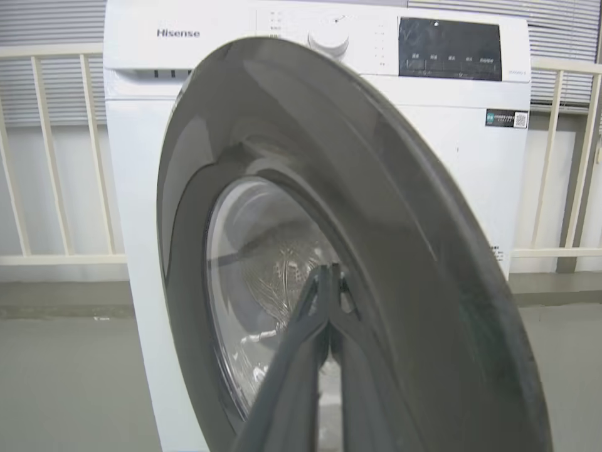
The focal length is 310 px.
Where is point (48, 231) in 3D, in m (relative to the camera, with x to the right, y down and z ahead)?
(-0.979, 0.021, 1.285)

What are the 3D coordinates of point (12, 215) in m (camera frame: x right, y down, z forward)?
(-1.093, -0.042, 1.252)

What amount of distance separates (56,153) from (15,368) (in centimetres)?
72.9

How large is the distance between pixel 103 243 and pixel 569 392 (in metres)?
1.69

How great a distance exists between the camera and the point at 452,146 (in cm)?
43.1

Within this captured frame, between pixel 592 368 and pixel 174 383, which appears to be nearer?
pixel 174 383

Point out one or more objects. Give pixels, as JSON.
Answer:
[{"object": "washing machine door", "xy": [414, 238]}]

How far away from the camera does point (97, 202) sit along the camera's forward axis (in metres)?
1.26

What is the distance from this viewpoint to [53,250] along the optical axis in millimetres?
1313

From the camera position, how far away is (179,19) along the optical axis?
401 mm

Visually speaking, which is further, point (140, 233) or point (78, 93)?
point (78, 93)

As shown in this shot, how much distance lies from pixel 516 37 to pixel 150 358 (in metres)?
0.74

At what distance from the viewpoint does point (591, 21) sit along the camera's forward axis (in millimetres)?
1097

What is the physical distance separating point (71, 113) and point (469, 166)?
4.231ft

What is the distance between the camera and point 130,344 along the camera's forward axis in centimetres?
113.1

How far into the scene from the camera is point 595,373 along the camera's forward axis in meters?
0.83

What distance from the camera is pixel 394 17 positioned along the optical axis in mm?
395
